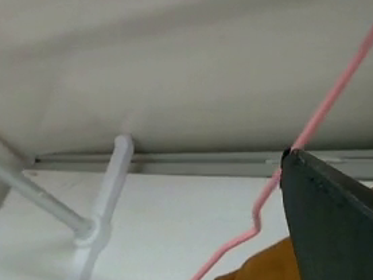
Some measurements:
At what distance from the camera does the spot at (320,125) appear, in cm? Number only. 69.3
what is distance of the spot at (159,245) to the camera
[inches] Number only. 30.8
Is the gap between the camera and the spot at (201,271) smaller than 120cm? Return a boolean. true
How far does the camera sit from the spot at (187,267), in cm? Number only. 73.0
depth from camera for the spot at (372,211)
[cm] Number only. 9.9
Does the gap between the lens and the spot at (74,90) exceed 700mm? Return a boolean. true
